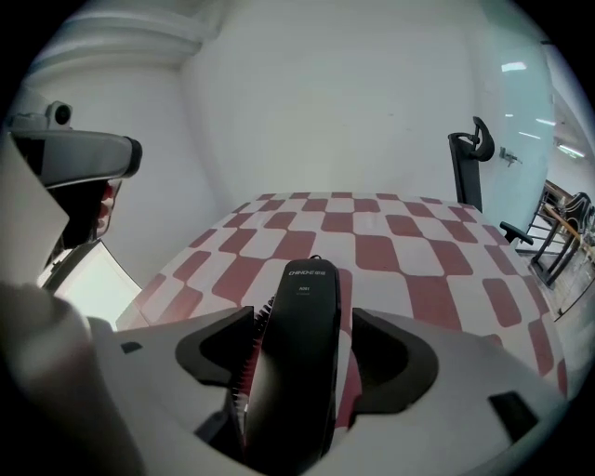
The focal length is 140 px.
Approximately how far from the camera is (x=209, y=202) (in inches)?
49.71

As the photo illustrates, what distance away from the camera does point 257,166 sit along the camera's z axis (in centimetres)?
100.6

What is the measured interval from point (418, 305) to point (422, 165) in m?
1.007

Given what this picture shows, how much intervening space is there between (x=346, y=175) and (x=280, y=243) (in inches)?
32.56

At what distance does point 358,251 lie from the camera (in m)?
0.215

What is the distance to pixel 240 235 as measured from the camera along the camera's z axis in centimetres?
31.2

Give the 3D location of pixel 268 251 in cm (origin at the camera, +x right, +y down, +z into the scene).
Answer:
(-5.6, 2.4, 25.1)

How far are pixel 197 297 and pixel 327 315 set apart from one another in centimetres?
20.2

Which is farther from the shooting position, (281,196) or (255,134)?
(255,134)

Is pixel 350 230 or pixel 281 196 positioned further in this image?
pixel 281 196

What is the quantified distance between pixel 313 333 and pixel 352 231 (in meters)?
0.209

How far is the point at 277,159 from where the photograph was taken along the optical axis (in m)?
0.931

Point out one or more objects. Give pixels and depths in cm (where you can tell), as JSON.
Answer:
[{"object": "coiled cord", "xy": [250, 366]}, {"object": "phone", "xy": [302, 280], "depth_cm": 12.0}]

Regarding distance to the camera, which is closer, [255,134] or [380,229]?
[380,229]

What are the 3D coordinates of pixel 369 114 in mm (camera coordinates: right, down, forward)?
(409, -718, 606)

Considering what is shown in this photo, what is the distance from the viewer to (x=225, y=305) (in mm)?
169

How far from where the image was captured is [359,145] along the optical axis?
2.413 feet

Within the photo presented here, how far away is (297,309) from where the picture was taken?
10.5 centimetres
